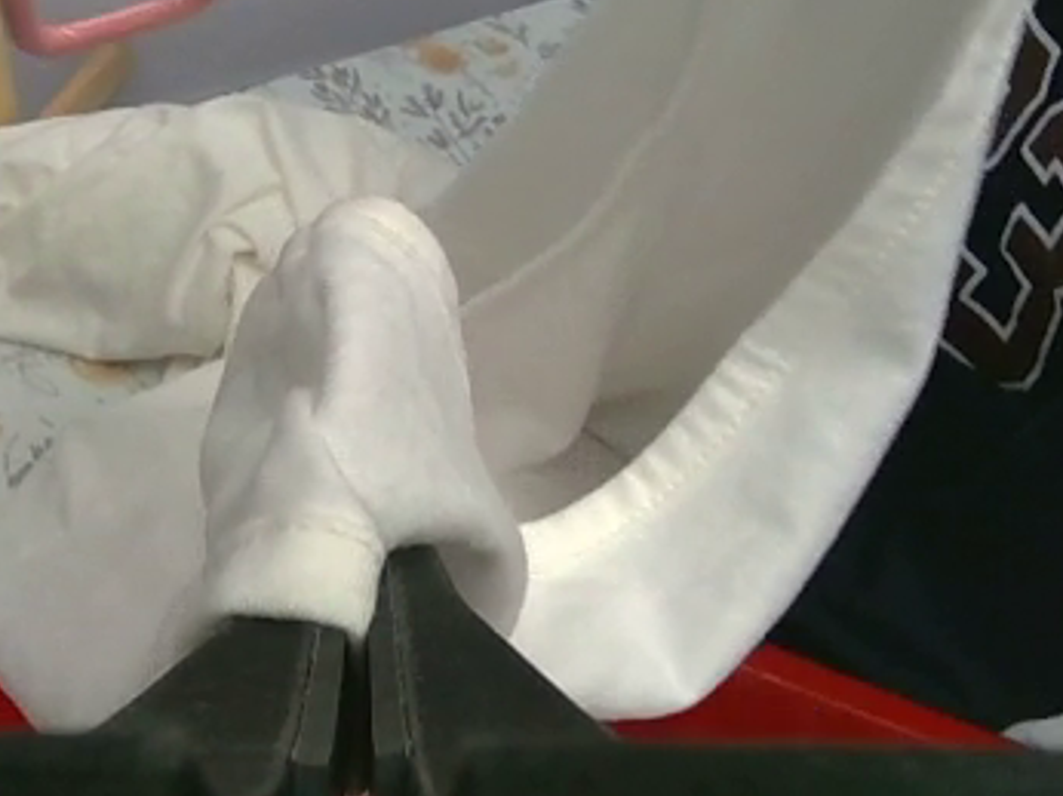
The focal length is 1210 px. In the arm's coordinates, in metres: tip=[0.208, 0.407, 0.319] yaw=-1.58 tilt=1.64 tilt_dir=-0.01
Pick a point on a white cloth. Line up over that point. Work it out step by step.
White cloth: at (115, 238)
Going straight down, the gripper lands at: (361, 531)
Offset right in the picture ≈ -0.105 m
Offset up in the picture ≈ 0.343 m
Picture right, in the arm's axes = (cos(yaw), sin(yaw)) = (cos(-1.58), sin(-1.58)) = (-0.009, -1.000)
Picture up, in the arm's axes = (-sin(yaw), cos(yaw)) = (1.000, -0.009)
Move = offset right × picture right + offset up × picture up = -0.105 × (-0.009, -1.000) + 0.343 × (1.000, -0.009) = (0.344, 0.102) m
Target = tip + move = (0.208, 0.407) + (0.344, 0.102) = (0.552, 0.509) m
Distance to move = √(0.344² + 0.102²) = 0.359 m
Lined up before moving (within 0.02 m)? 0.359 ≥ 0.02, so no
